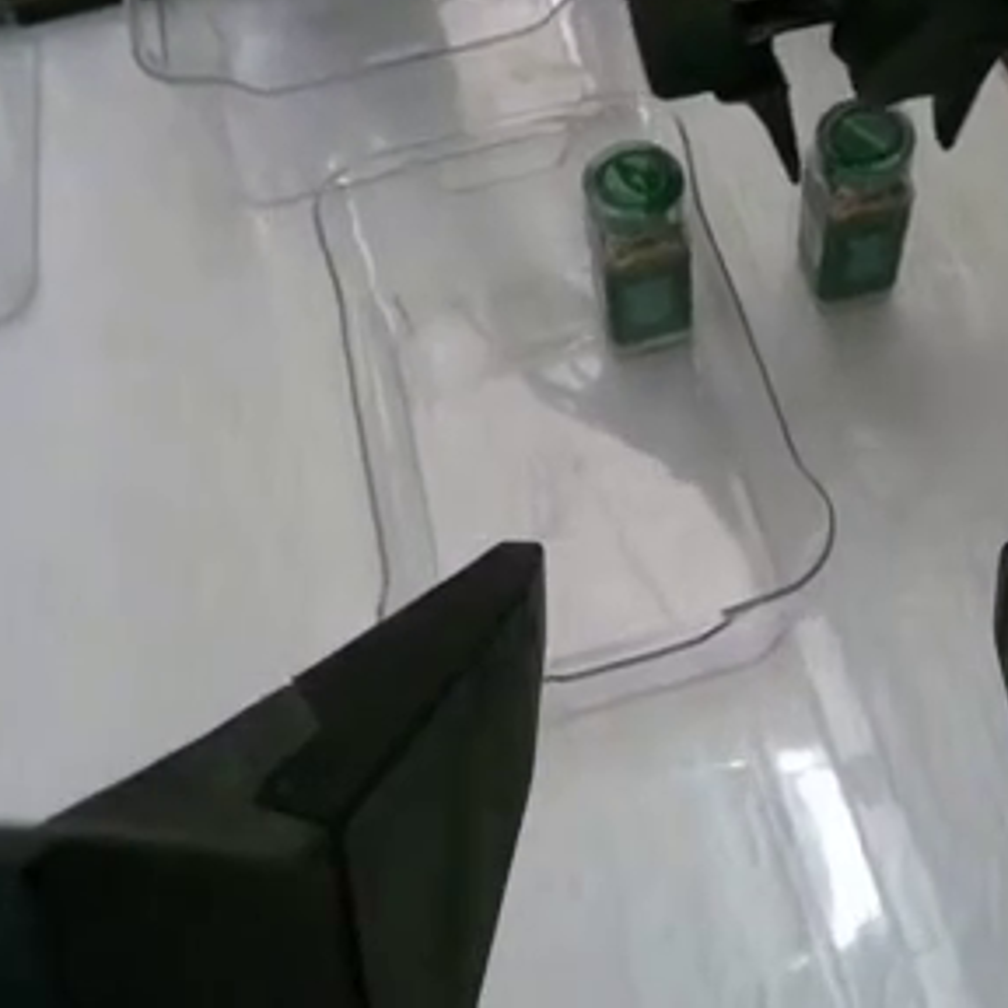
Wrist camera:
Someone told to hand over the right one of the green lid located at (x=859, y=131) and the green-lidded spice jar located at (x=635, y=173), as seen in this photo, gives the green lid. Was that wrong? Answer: No
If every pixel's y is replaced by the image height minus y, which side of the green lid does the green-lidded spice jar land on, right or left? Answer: Left
